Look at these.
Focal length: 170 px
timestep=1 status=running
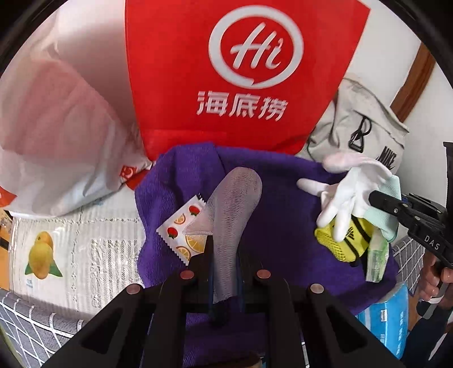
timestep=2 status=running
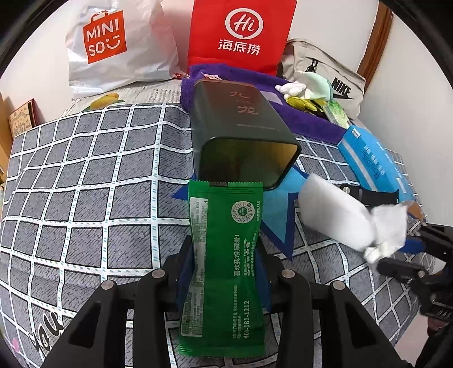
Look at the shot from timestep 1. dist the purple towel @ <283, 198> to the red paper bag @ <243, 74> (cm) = 16
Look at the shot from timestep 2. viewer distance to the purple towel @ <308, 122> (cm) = 23
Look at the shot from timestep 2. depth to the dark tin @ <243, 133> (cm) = 11
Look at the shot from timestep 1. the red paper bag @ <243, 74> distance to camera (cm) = 13
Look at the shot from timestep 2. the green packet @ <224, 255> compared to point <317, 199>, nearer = green packet @ <224, 255>
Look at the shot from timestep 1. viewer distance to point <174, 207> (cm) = 16
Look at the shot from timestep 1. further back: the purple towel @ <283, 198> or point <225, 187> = purple towel @ <283, 198>
